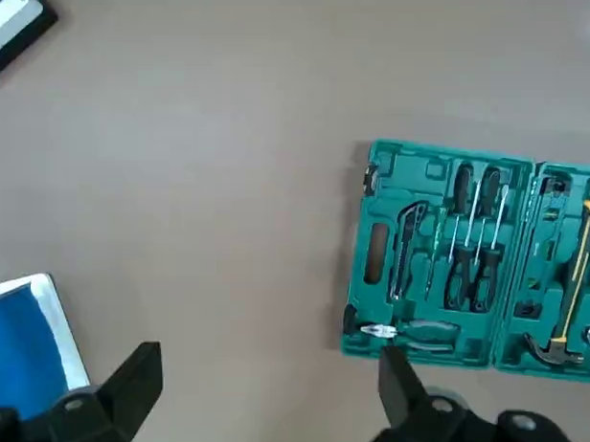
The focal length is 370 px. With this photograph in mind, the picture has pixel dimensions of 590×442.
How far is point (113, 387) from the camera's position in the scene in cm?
10.6

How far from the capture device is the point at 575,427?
661 mm

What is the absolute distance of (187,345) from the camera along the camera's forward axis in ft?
2.111

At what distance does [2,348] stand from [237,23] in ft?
1.975

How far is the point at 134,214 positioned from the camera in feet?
2.009

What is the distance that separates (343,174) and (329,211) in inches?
2.53

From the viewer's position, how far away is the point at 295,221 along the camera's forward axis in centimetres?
61.5

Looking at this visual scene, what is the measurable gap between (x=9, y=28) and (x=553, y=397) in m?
1.069

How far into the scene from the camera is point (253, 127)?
1.948ft

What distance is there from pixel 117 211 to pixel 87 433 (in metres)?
0.591

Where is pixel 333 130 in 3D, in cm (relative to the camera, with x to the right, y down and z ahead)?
(6.2, -14.4, 59.5)

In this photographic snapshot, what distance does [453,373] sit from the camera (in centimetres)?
65.1

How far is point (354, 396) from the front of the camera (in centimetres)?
65.7

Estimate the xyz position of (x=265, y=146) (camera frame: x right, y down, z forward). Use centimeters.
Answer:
(-4.7, -11.9, 59.8)

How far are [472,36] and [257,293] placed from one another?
1.746 ft

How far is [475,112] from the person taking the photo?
591 mm

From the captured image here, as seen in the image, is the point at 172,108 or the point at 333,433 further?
the point at 333,433

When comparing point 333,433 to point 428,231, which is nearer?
point 428,231

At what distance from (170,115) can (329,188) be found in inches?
11.06

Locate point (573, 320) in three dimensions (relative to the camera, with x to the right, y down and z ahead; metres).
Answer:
(0.461, 0.166, 0.609)
